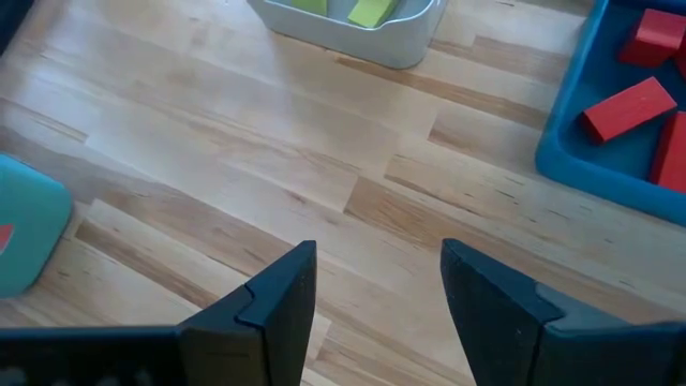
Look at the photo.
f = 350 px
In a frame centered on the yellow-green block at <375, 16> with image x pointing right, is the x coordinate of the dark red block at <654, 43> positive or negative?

positive

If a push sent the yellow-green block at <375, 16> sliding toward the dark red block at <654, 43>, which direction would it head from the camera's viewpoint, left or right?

right

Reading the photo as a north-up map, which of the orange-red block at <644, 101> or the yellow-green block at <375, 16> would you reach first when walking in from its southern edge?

the orange-red block

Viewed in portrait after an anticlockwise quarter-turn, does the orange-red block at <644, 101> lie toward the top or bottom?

top

